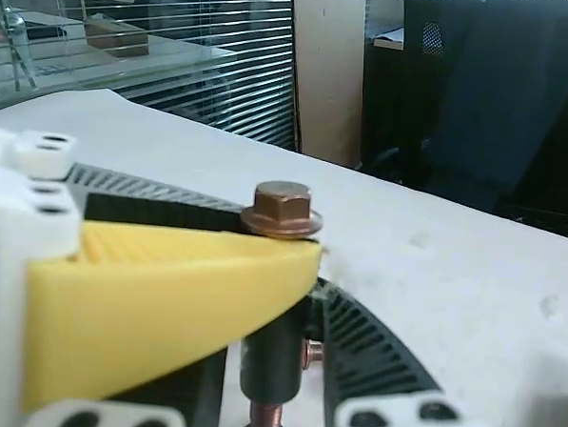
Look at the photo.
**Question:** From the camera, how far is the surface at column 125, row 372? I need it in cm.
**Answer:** Estimated at 6.9 centimetres.

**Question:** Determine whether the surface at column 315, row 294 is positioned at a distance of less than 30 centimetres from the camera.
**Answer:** yep

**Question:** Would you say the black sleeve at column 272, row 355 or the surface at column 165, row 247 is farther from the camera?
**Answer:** Looks like the black sleeve at column 272, row 355.

